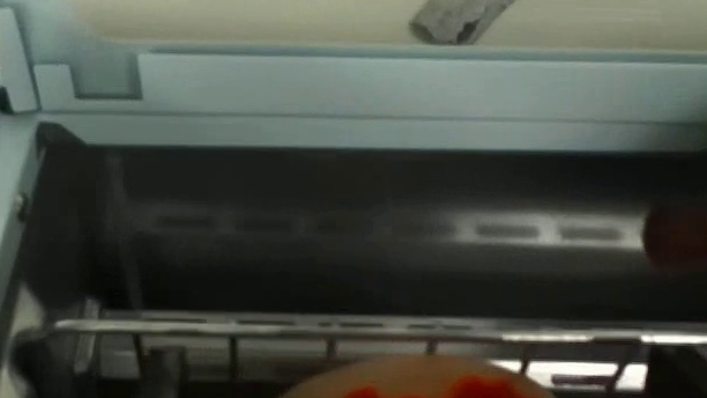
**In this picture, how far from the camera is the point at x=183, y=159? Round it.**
25 cm

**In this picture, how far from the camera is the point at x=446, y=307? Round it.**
30 cm

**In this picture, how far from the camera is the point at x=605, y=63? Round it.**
19 cm

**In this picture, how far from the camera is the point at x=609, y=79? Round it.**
19 cm

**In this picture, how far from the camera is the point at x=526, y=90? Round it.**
19 cm

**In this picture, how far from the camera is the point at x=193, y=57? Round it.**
18 cm

